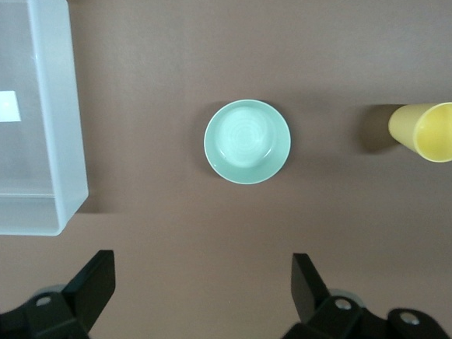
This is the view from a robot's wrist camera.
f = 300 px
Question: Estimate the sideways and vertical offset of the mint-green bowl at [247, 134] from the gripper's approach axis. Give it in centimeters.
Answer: 4.7 centimeters right and 6.8 centimeters up.

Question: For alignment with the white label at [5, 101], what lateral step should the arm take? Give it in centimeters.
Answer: 31.6 centimeters left.

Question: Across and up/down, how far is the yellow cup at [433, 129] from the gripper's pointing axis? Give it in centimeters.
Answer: 30.4 centimeters right and 7.6 centimeters up.

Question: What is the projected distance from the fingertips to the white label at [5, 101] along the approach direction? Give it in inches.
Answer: ~11.6 inches.

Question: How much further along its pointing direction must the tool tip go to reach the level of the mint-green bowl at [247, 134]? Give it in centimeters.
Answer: ~30.2 centimeters.

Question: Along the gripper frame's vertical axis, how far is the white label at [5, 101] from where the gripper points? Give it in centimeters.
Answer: 11.8 centimeters up.

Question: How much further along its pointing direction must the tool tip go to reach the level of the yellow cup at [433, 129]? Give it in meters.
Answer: ~0.260 meters.

